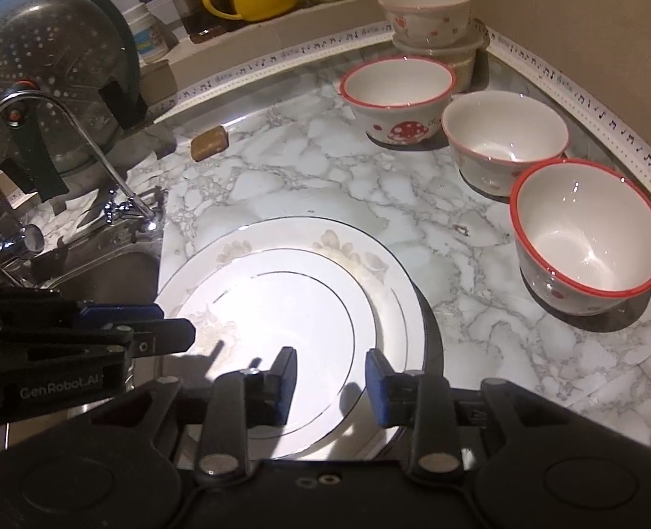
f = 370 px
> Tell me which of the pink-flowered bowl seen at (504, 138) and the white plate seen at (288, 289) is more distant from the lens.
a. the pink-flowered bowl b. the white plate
a. the pink-flowered bowl
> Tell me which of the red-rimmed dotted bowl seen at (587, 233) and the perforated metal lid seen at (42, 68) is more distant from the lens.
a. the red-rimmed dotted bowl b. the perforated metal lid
b. the perforated metal lid
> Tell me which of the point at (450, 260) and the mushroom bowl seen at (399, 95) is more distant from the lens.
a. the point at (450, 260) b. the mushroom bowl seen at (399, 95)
b. the mushroom bowl seen at (399, 95)
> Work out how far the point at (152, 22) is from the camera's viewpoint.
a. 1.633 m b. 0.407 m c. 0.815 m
b. 0.407 m
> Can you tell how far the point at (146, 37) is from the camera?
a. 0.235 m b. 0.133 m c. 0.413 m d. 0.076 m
c. 0.413 m
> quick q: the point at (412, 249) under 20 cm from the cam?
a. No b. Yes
a. No
